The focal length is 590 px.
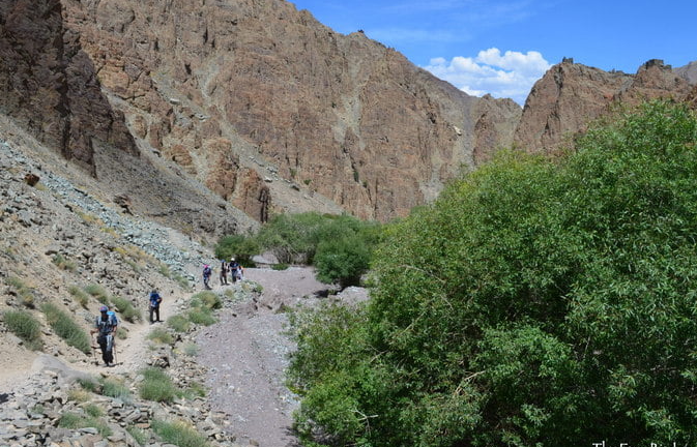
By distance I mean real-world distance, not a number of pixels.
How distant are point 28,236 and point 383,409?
569 inches

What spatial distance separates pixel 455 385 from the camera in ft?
39.9

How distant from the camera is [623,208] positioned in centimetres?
1126

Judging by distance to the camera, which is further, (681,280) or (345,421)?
(345,421)

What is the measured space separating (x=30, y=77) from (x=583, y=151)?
42.9m

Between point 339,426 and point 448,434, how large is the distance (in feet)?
10.2

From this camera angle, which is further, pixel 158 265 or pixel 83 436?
pixel 158 265

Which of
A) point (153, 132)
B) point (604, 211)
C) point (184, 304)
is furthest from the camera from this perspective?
point (153, 132)

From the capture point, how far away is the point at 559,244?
10.9m

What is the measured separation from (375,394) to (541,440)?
3599 mm

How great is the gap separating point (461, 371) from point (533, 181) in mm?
4756

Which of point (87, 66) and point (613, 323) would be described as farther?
point (87, 66)

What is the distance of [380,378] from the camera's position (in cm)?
1282

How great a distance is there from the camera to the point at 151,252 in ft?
106

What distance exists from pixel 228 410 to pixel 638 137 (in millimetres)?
12618

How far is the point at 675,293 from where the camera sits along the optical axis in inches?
349

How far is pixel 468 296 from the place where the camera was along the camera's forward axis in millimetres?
12451

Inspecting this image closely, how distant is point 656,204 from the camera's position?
10935 mm

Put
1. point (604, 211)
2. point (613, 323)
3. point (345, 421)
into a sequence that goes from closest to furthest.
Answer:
1. point (613, 323)
2. point (604, 211)
3. point (345, 421)

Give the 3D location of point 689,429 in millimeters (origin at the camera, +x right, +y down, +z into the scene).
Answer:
(5401, 3278, 9492)

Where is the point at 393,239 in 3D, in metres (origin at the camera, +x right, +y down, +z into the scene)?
(1.24, 0.45, 16.53)

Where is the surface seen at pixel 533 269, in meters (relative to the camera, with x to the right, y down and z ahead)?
(3.63, 0.90, 11.65)

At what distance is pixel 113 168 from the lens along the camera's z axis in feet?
169
